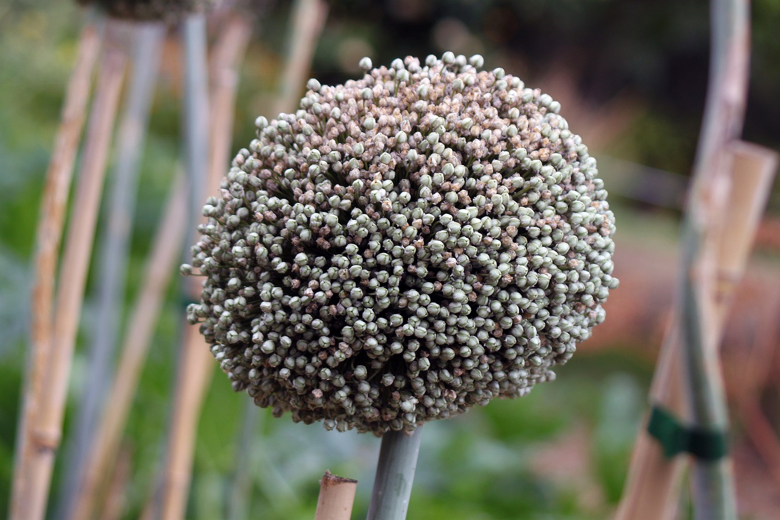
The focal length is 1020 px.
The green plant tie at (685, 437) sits 339 millimetres from the camera.
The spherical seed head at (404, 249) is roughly 108 millimetres across.
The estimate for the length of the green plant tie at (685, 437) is 28 millimetres.
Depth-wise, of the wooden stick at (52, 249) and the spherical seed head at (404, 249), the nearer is the spherical seed head.
